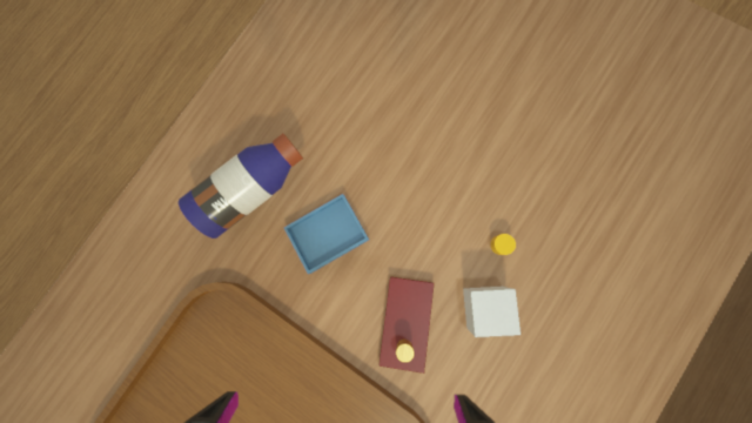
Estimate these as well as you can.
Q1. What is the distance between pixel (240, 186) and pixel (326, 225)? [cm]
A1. 8.6 centimeters

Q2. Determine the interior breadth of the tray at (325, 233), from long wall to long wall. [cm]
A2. 4.6 centimeters

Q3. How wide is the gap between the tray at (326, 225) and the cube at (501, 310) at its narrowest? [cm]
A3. 9.9 centimeters

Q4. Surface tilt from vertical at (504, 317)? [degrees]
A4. 90°

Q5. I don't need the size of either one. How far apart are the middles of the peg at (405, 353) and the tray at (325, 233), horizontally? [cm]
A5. 12.7 centimeters

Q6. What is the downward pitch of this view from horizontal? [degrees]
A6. 81°

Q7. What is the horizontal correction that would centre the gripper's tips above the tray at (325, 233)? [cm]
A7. 9.2 centimeters

